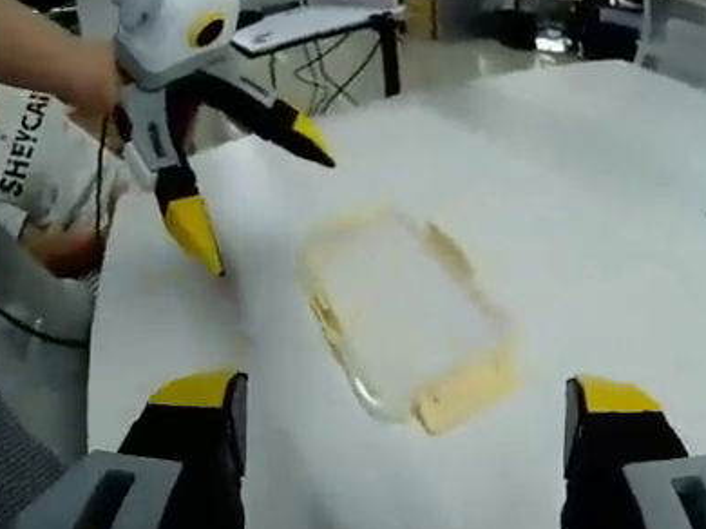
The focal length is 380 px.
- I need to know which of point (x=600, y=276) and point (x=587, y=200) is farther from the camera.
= point (x=587, y=200)
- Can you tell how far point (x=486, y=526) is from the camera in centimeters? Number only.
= 15.0
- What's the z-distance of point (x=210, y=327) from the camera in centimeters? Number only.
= 27.7
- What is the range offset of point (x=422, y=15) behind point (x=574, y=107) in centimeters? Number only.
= 351.6
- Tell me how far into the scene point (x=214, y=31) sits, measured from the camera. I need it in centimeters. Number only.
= 19.7
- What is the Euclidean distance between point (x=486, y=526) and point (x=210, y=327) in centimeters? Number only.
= 22.6
